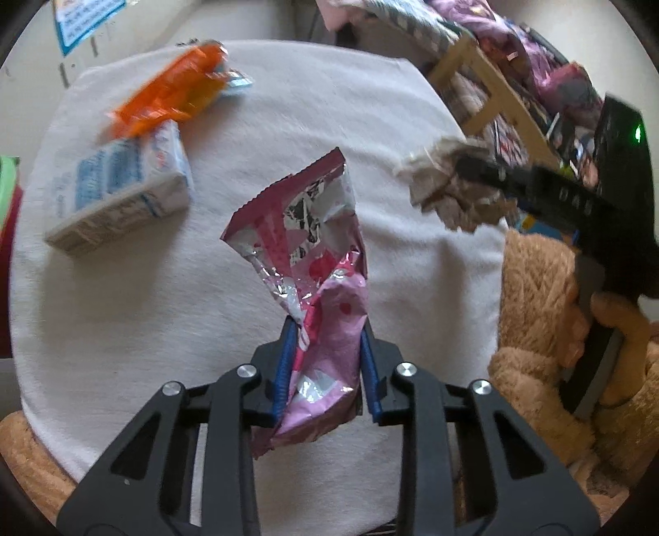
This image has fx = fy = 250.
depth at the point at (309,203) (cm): 10.5
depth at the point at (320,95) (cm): 22.0
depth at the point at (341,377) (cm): 9.3
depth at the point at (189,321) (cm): 13.1
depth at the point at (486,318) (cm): 20.2
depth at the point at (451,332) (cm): 18.5
